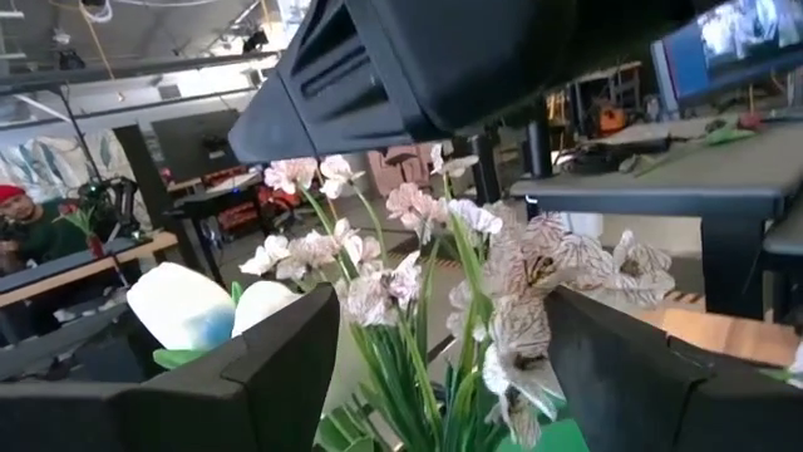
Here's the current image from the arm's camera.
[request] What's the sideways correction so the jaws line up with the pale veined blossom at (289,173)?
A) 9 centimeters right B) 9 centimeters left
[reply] B) 9 centimeters left
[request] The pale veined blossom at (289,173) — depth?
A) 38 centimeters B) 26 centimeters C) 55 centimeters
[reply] B) 26 centimeters
